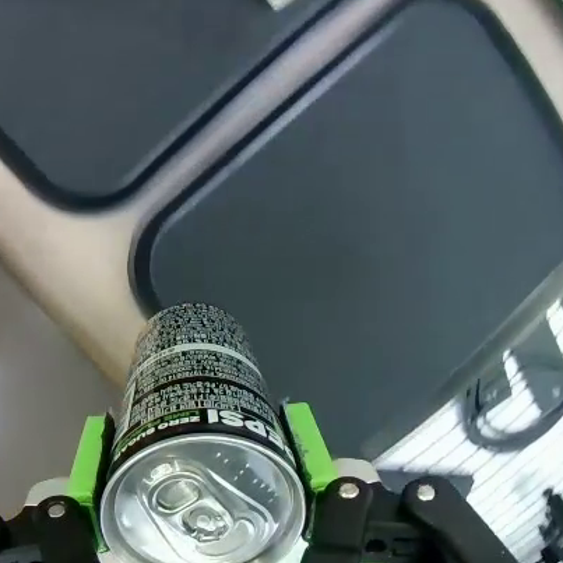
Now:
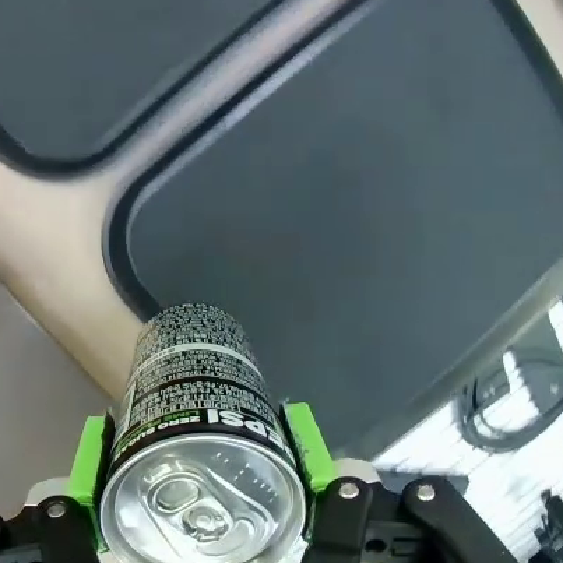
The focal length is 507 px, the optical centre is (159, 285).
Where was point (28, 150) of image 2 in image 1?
[59, 185]
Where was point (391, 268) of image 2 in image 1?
[391, 288]
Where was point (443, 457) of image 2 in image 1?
[449, 457]
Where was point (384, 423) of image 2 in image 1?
[387, 428]
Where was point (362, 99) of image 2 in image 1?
[363, 135]
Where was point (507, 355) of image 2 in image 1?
[509, 360]
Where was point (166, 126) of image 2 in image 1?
[185, 164]
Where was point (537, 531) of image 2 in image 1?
[541, 528]
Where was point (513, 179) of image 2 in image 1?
[506, 202]
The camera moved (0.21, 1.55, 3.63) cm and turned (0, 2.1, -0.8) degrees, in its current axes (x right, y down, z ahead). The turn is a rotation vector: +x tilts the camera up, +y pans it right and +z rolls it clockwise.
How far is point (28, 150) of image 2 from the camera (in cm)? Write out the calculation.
Match in image 1: (59, 185)
Lens distortion: too large to triangulate
Estimated depth: about 30.9 cm
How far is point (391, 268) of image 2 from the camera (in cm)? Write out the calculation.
Match in image 1: (391, 288)
Lens distortion: too large to triangulate
Estimated depth: about 31.4 cm
